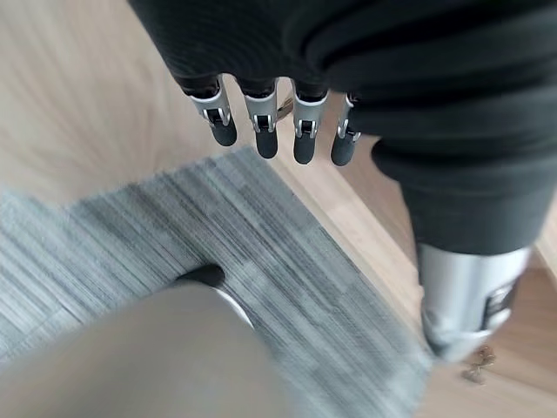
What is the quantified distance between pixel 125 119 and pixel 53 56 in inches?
4.36

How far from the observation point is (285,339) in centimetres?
62.4

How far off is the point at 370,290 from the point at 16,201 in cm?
76.1

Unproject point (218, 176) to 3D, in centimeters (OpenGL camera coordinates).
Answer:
(-14.5, 10.3, -59.4)

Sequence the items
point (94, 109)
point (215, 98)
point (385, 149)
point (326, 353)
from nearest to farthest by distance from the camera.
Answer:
point (385, 149) < point (215, 98) < point (94, 109) < point (326, 353)

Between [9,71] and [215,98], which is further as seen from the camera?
[9,71]

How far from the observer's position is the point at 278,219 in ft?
2.085

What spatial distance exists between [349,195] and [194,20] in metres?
0.574

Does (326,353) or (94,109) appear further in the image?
(326,353)

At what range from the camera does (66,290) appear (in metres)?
0.496

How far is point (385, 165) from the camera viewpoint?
0.214 ft

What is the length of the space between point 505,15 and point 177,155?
0.508 m

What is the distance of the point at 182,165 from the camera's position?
548 millimetres

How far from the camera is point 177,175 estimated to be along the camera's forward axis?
1.847 feet

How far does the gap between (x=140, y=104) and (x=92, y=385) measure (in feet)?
0.824

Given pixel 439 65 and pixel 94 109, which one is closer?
pixel 439 65

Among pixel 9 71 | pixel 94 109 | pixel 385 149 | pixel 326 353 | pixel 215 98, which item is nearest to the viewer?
pixel 385 149

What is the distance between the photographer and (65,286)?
0.495 metres

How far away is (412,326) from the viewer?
70.6 centimetres

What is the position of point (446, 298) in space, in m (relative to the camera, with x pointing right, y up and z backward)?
(0.043, -0.020, -0.072)

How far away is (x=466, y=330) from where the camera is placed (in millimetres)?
74

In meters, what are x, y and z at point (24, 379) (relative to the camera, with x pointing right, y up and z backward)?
(-0.137, -0.082, -0.140)

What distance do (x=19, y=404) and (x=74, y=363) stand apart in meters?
0.029
